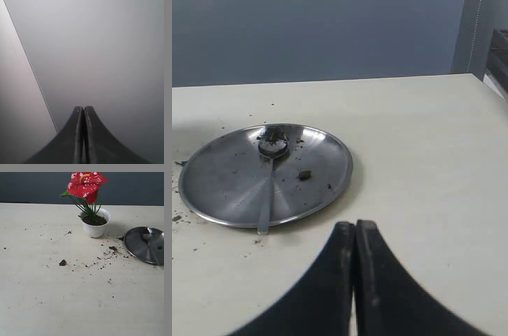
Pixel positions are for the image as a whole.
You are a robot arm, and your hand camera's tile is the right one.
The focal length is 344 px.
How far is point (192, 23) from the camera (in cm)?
79.7
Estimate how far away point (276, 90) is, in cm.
64.8
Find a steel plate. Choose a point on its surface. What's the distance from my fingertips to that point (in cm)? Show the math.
Where the fingertips would meet: at (355, 245), depth ≈ 12.0 cm
Steel plate: at (211, 182), depth ≈ 41.2 cm
Ahead = object depth − fingertip depth = 41.2 − 12.0 = 29.2 cm
Right of the fingertips ≈ -17.3 cm
Down from the fingertips ≈ 0.2 cm
Distance = √(ahead² + right² + down²) = √(29.2² + (-17.3)² + 0.2²) = 33.9 cm
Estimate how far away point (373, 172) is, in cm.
44.6
